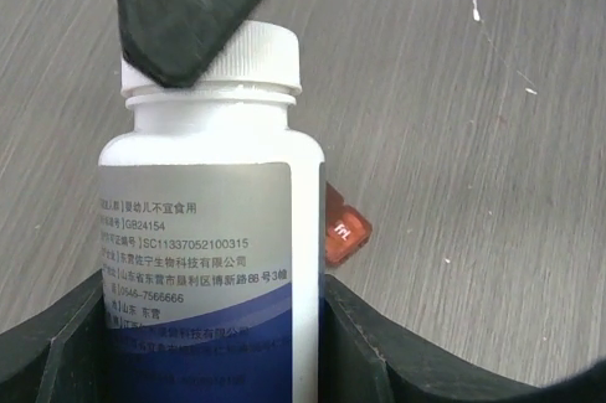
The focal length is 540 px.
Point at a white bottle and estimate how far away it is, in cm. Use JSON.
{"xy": [210, 176], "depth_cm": 9.7}
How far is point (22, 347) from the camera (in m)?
0.088
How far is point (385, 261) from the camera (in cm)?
38.7
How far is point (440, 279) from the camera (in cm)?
37.7
